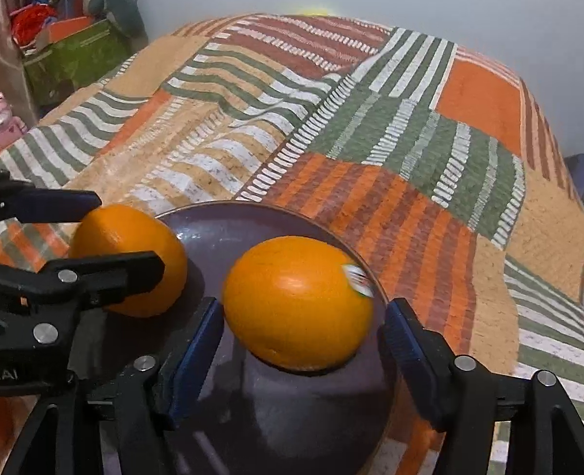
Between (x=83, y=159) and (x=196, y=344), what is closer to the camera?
(x=196, y=344)

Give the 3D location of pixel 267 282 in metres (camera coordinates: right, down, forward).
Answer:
(-0.009, 0.016, 0.108)

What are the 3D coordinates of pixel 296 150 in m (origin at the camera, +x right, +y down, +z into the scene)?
(0.003, -0.075, 0.250)

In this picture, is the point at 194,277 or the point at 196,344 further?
the point at 194,277

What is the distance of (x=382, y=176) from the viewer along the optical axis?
0.216 meters

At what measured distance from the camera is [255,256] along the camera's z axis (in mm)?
118

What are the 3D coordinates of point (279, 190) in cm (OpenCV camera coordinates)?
(-0.9, -3.5, 22.5)

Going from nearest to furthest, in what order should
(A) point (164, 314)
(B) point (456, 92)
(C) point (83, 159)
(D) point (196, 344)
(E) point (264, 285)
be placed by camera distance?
(D) point (196, 344)
(E) point (264, 285)
(A) point (164, 314)
(C) point (83, 159)
(B) point (456, 92)

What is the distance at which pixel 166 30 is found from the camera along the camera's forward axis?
1078 millimetres

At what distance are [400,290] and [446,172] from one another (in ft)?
0.388

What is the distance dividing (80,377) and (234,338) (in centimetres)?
9.6

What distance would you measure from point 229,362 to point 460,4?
46.16 inches

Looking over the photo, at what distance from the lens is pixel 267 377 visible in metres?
0.134

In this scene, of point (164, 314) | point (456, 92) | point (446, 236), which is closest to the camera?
point (164, 314)

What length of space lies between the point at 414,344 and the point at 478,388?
2.6 cm

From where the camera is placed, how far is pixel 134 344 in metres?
0.140

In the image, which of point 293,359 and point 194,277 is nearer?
point 293,359

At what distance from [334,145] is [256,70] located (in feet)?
0.474

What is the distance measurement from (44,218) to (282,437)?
6.33 inches

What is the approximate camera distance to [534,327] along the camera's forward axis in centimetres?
14.2

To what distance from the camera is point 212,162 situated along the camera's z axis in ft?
0.722

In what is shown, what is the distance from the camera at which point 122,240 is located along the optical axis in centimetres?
12.2

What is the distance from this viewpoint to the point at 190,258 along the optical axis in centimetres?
17.4
